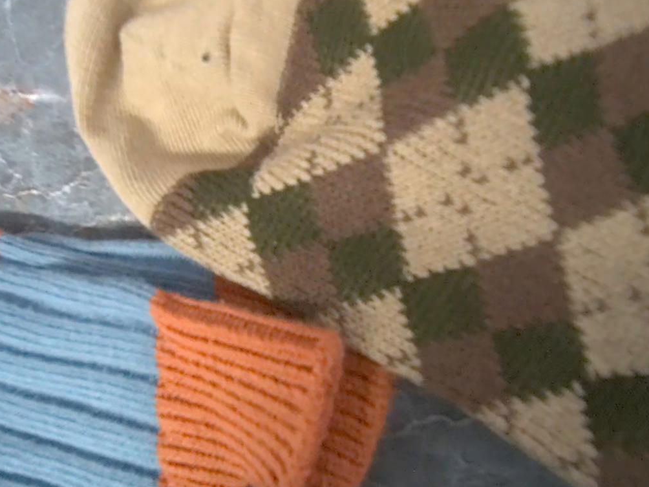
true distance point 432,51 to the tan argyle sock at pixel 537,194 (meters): 0.03
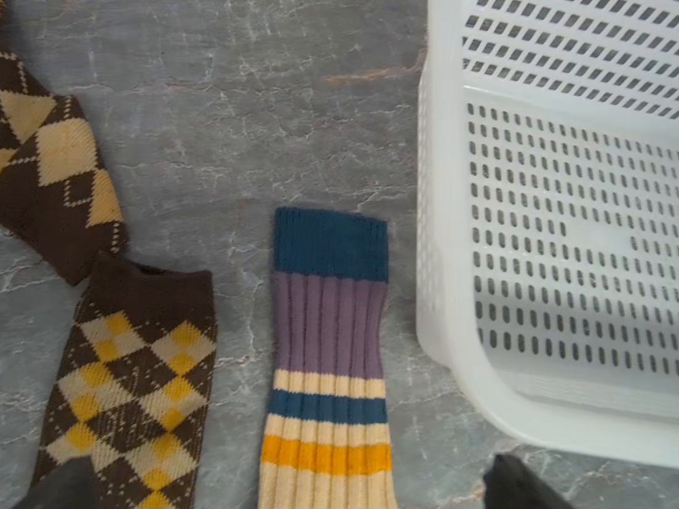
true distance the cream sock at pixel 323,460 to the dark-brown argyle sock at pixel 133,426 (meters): 0.10
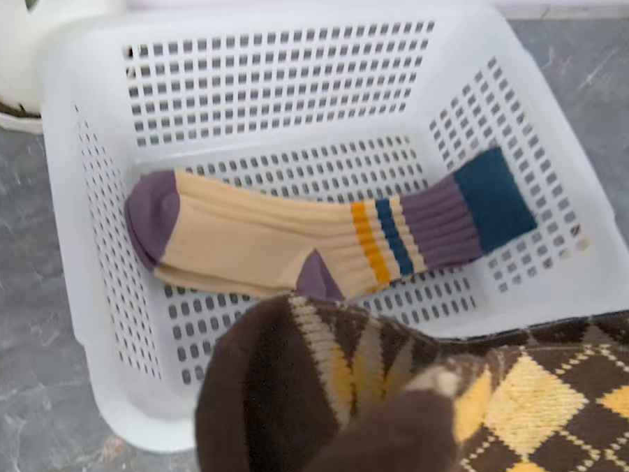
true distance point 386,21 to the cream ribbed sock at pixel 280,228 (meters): 0.17
